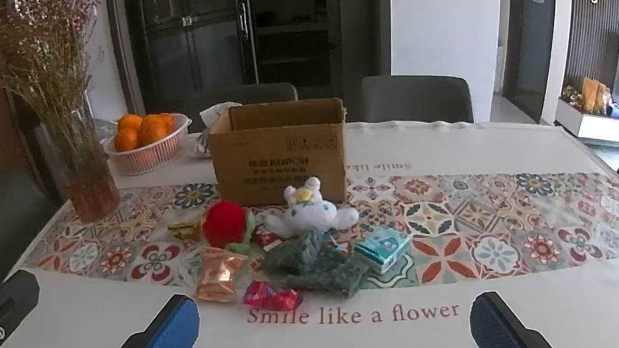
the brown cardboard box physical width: 23.0 cm
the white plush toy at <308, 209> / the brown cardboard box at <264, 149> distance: 12.9 cm
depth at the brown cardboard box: 53.7 cm
